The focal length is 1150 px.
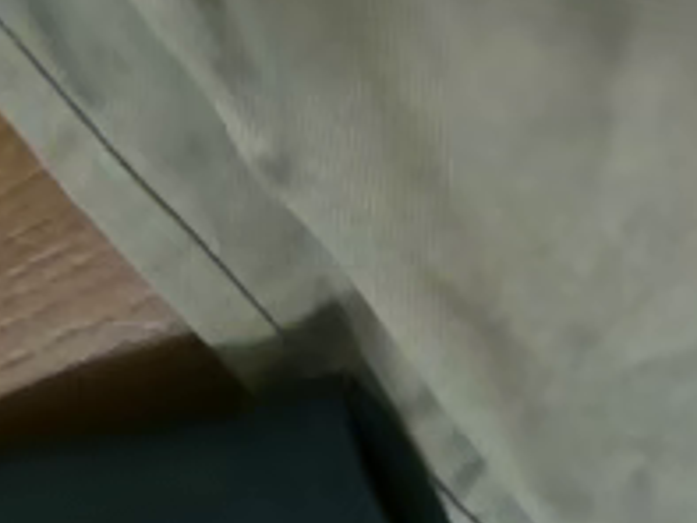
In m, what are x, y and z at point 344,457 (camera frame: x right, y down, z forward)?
(-0.001, 0.033, 0.192)

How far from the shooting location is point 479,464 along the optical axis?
19.2 cm

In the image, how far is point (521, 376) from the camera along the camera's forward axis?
18.6 cm

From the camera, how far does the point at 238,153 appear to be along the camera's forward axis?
0.184 meters

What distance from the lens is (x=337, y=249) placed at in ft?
0.606

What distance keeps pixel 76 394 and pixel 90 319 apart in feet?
0.046

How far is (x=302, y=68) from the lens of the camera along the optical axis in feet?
0.586

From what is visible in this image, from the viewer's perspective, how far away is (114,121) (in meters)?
0.184

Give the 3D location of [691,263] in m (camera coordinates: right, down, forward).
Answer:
(0.051, 0.001, 0.179)

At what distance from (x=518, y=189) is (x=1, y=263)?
0.086m

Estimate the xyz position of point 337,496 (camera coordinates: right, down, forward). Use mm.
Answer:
(-2, 40, 194)

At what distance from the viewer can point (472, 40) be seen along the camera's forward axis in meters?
0.176

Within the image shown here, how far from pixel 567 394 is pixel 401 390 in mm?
26

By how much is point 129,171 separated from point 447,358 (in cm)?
6.0

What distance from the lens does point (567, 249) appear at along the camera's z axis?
0.593 feet

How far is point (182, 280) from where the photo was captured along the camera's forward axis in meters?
0.191

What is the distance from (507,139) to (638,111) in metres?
0.019
